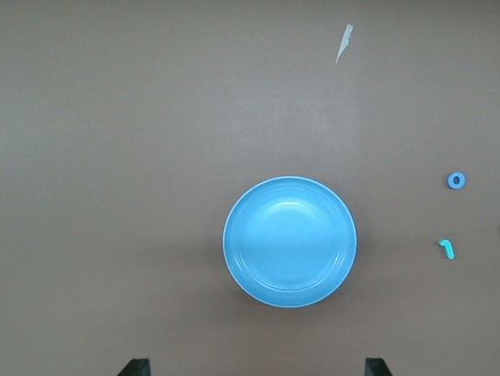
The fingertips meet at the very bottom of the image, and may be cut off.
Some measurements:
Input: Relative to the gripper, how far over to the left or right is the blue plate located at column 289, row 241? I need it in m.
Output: Looks like 0.022 m right.
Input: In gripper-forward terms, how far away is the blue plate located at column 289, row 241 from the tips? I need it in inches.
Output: About 15.5 in, forward only.
